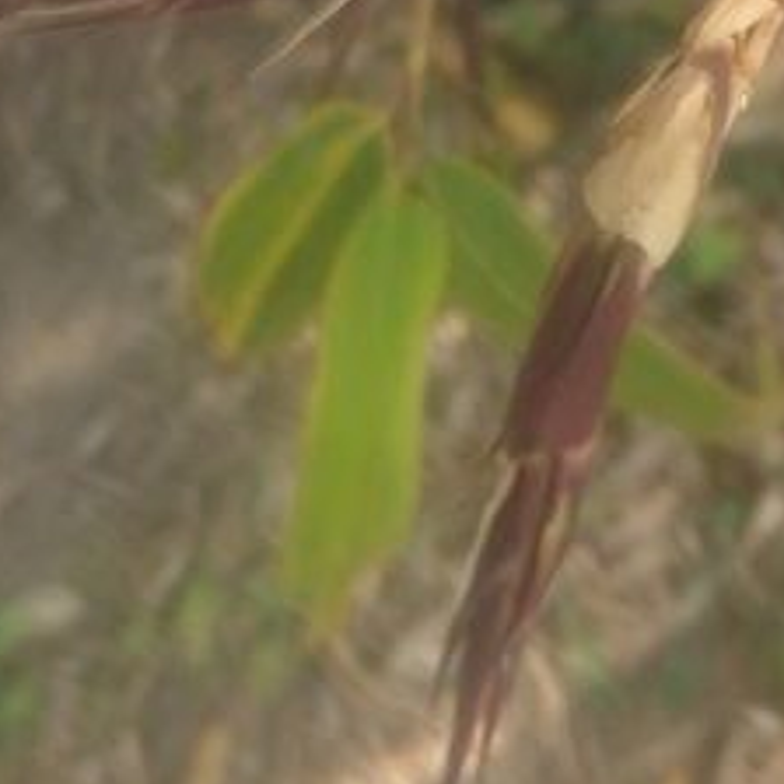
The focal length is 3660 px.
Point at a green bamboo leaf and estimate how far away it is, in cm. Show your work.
Position in the image: (365, 404)
Endpoints: (323, 628), (404, 197)
Apparent span = sqrt((404 - 323)^2 + (628 - 197)^2) = 439 px
Actual span ≈ 7.4 cm
Depth = focal length * actual span / apparent span = 3660 * 7.4 / 439 = 61.7 cm
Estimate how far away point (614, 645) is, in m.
0.915
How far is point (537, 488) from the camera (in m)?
0.400
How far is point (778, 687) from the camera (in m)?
0.909
